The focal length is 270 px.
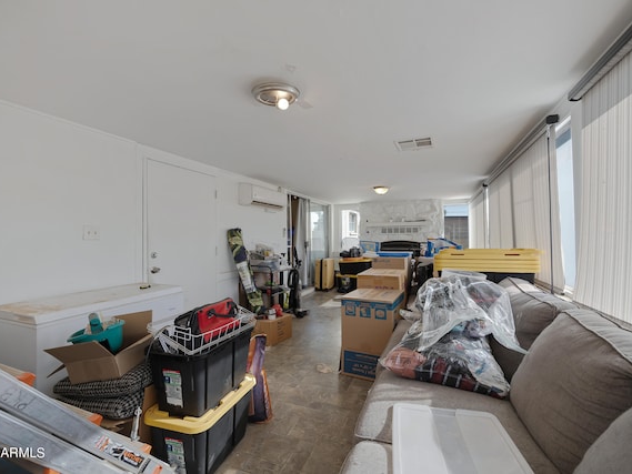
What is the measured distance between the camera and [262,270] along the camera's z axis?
13.5ft

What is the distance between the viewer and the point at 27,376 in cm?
115

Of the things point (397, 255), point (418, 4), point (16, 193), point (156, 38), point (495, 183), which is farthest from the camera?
point (397, 255)

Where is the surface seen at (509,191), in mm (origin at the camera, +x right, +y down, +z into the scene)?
(2247, -528, 3108)

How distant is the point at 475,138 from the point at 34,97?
3464mm

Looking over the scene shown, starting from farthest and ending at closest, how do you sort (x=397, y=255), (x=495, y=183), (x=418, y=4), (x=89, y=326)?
(x=397, y=255) > (x=495, y=183) > (x=89, y=326) > (x=418, y=4)

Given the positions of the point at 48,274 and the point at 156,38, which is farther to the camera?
the point at 48,274

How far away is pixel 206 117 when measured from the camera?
2.14 metres

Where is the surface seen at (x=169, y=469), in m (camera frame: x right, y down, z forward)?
(-0.58, 0.91, 1.09)

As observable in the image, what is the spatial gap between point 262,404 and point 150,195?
7.52ft

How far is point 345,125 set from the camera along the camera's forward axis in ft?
7.50

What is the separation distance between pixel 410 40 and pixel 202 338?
71.3 inches

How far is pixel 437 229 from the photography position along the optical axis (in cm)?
640

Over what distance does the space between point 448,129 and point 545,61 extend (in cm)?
93

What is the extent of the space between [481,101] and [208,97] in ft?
6.14

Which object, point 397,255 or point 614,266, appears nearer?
point 614,266

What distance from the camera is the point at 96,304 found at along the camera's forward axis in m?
1.89

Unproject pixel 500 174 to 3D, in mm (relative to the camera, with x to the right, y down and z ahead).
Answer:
(2369, -797, 3438)

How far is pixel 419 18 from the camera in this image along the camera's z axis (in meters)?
1.15

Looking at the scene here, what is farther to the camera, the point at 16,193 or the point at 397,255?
the point at 397,255

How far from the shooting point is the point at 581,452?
2.58ft

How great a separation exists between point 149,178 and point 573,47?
133 inches

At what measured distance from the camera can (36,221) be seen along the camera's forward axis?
2049mm
